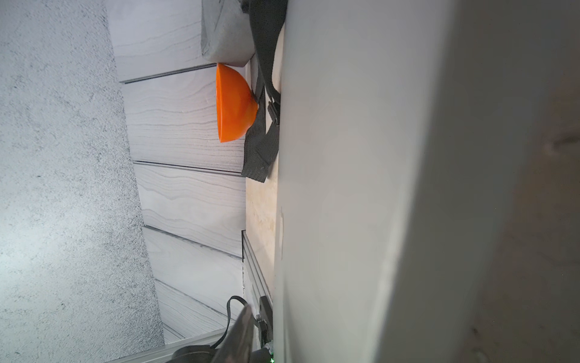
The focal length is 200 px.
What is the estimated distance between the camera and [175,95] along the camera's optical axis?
0.401m

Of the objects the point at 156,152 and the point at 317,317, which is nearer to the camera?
the point at 317,317

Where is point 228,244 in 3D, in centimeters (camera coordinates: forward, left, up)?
(51.8, 14.9, -13.2)

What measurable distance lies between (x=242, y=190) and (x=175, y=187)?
148 mm

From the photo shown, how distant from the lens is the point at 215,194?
46.8cm

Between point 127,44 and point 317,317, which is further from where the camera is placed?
point 127,44

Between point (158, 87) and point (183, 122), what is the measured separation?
73mm

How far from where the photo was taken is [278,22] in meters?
0.164

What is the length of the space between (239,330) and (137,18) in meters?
0.517

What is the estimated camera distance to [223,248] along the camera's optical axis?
52.2cm

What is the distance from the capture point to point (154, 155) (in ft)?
1.415

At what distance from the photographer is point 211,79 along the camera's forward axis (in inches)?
15.56

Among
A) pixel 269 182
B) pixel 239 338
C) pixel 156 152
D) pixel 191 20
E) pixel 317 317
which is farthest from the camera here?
pixel 156 152

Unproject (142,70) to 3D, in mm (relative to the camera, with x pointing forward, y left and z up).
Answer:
(390, 277, 211)

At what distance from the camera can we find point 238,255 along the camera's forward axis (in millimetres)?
537

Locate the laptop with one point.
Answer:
[361,188]

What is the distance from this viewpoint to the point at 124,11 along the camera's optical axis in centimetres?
37.1

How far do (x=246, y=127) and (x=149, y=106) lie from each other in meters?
0.239
